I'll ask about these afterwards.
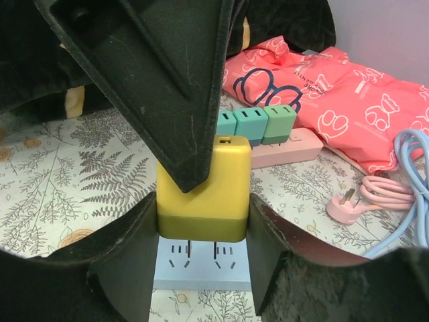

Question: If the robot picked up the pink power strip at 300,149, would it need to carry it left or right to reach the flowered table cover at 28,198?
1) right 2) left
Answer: 2

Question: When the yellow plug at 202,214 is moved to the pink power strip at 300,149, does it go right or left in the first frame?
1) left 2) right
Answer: 2

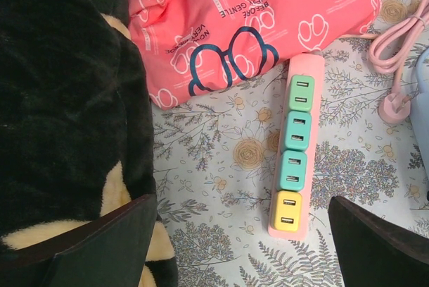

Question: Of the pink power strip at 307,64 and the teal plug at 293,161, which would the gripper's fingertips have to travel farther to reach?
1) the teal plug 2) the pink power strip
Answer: 2

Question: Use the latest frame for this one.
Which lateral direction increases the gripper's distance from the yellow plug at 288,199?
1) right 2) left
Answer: 2

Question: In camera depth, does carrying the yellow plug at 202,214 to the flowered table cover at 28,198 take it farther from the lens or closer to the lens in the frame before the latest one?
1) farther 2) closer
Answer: 1

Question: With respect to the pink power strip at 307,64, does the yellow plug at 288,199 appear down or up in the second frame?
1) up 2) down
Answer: 2

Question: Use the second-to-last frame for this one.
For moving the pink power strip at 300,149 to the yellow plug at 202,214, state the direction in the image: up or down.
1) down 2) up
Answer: 1

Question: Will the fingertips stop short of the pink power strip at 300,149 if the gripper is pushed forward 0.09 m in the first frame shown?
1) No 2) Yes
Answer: 2

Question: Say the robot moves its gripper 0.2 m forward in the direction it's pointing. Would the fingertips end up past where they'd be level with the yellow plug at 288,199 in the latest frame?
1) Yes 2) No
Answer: 1

